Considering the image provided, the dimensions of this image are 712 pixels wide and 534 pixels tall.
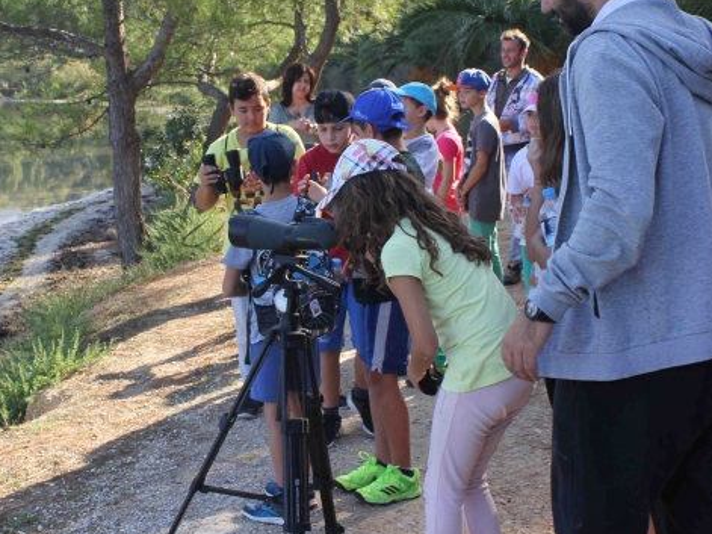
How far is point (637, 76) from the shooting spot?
2105 mm

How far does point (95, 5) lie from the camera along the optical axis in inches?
445

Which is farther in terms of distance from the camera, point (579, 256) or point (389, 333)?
point (389, 333)

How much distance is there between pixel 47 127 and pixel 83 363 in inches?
270

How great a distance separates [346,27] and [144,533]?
11.2 metres

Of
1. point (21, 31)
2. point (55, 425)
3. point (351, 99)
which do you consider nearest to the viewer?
point (351, 99)

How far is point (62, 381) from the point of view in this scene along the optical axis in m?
7.61

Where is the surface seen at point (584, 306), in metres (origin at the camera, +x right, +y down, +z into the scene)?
(0.48, 0.08, 2.23)

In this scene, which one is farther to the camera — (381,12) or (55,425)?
(381,12)

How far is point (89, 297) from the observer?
11499mm

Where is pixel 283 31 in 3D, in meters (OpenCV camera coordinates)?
(-1.15, -3.71, 16.15)

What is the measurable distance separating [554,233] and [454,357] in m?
0.69

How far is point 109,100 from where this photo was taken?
12.0m

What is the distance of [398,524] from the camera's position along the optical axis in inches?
159

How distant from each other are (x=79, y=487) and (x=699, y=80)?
13.1 ft

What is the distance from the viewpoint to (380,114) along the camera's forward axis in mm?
4092

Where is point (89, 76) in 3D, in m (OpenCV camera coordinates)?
(-4.58, -3.28, 17.41)

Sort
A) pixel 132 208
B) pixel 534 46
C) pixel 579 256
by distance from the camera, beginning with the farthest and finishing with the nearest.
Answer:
pixel 534 46 → pixel 132 208 → pixel 579 256

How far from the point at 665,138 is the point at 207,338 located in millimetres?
6135

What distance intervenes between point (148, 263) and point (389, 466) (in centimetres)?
818

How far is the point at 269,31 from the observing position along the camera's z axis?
51.0 ft

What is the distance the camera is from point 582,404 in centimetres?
222

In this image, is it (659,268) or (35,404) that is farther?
(35,404)
